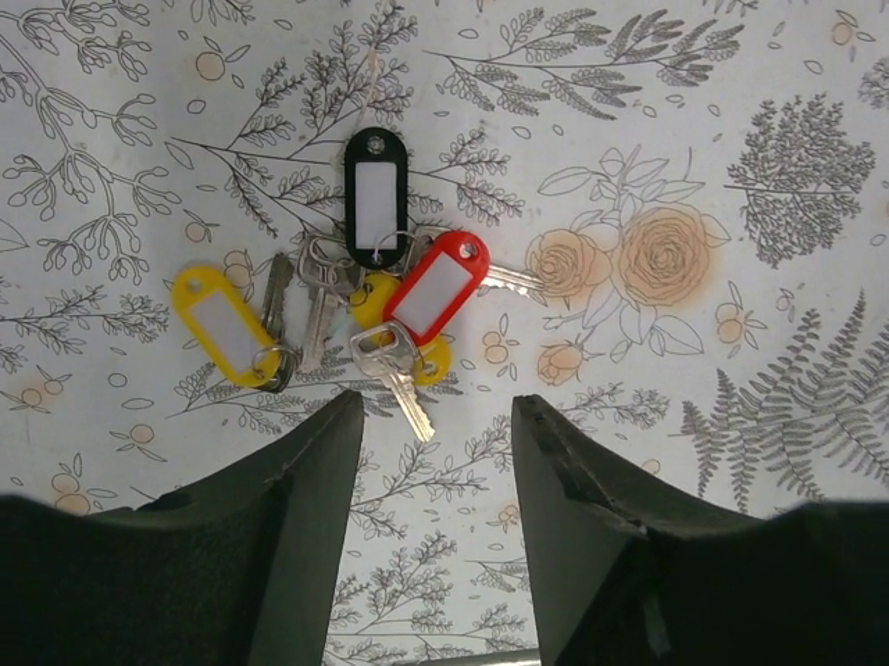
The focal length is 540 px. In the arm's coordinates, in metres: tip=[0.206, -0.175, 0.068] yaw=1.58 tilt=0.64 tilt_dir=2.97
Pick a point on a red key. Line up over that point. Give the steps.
Red key: pixel (452, 269)
Spot straight below the gripper: (416, 354)
Offset right in the image ~ 0.012 m
Offset up in the image ~ 0.032 m
Image right, in the arm's axes = (cos(yaw), sin(yaw)) = (cos(1.58), sin(1.58)) = (-0.009, 1.000)
Image up, in the arm's axes = (-sin(yaw), cos(yaw)) = (-1.000, -0.009)
Move = offset right * image right + offset up * image up = 0.012 * (-0.009, 1.000) + 0.032 * (-1.000, -0.009) = (-0.032, 0.012) m
Target = tip + move = (0.206, -0.175) + (-0.032, 0.012) = (0.174, -0.163) m
Length of the move = sqrt((-0.032)**2 + 0.012**2) = 0.034 m
Lined up to begin with (within 0.02 m)? 0.034 >= 0.02, so no
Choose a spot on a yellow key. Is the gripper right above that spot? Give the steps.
Yellow key: pixel (209, 304)
Spot straight below the gripper: (416, 354)
Offset right in the image ~ -0.075 m
Offset up in the image ~ 0.020 m
Image right, in the arm's axes = (cos(yaw), sin(yaw)) = (cos(1.58), sin(1.58)) = (-0.009, 1.000)
Image up, in the arm's axes = (-sin(yaw), cos(yaw)) = (-1.000, -0.009)
Move = offset right * image right + offset up * image up = -0.075 * (-0.009, 1.000) + 0.020 * (-1.000, -0.009) = (-0.019, -0.075) m
Target = tip + move = (0.206, -0.175) + (-0.019, -0.075) = (0.187, -0.250) m
Length of the move = sqrt((-0.019)**2 + (-0.075)**2) = 0.077 m
Lined up (within 0.02 m)? 0.077 >= 0.02, so no
